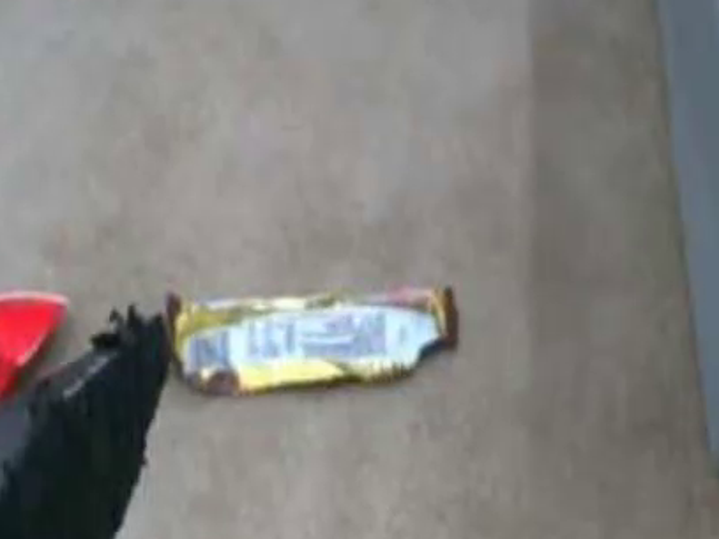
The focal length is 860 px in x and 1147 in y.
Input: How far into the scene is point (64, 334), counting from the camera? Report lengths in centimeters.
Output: 63.5 centimeters
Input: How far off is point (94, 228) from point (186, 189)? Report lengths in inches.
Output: 3.0 inches
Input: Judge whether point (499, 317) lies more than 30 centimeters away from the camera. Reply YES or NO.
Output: YES
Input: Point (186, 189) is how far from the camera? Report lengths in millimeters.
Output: 731 millimeters
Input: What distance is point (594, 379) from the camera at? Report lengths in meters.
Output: 0.591 meters
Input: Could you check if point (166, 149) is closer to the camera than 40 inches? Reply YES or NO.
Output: YES
